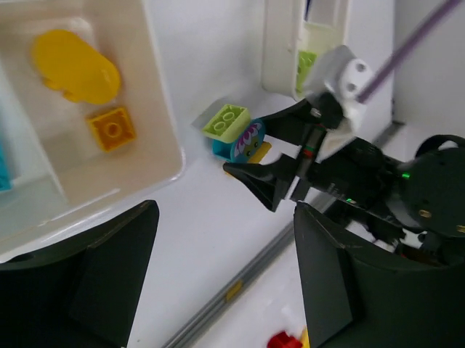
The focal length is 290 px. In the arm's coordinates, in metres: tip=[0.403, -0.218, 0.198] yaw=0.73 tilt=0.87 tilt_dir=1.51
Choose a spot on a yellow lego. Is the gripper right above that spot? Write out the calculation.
Yellow lego: at (112, 128)
Spot straight below the gripper: (112, 151)
Error right in the image ≈ -0.002 m
Error up in the image ≈ 0.023 m
Image right, in the arm's axes = (cos(yaw), sin(yaw)) = (cos(0.73), sin(0.73)) = (0.745, 0.667)
Image up, in the arm's axes = (-sin(yaw), cos(yaw)) = (-0.667, 0.745)
Move = error right × image right + error up × image up = -0.002 × (0.745, 0.667) + 0.023 × (-0.667, 0.745) = (-0.017, 0.016) m
New position = tip + move = (0.403, -0.218) + (-0.017, 0.016) = (0.386, -0.202) m
Length of the move = √((-0.017)² + 0.016²) = 0.023 m
Lined up (within 0.02 m)? 0.023 ≥ 0.02, so no
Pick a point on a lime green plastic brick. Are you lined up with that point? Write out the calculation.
Lime green plastic brick: at (229, 122)
Spot straight below the gripper: (112, 151)
Error right in the image ≈ 0.117 m
Error up in the image ≈ 0.021 m
Image right, in the arm's axes = (cos(yaw), sin(yaw)) = (cos(0.73), sin(0.73)) = (0.745, 0.667)
Image up, in the arm's axes = (-sin(yaw), cos(yaw)) = (-0.667, 0.745)
Move = error right × image right + error up × image up = 0.117 × (0.745, 0.667) + 0.021 × (-0.667, 0.745) = (0.073, 0.094) m
New position = tip + move = (0.403, -0.218) + (0.073, 0.094) = (0.476, -0.124) m
Length of the move = √(0.073² + 0.094²) = 0.119 m
Lined up (within 0.02 m)? 0.119 ≥ 0.02, so no
